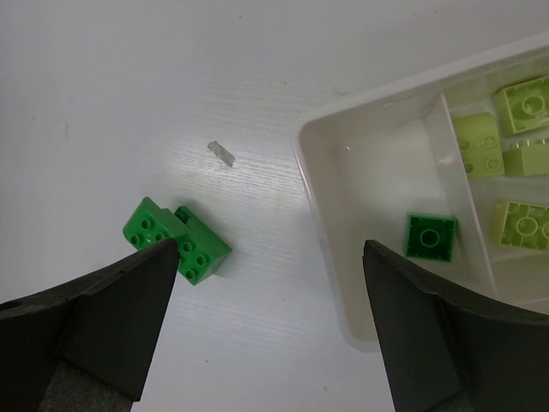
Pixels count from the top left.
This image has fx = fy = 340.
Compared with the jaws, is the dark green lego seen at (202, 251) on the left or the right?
left
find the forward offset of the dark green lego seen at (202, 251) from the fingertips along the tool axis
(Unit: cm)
6.5 centimeters along the approach axis.
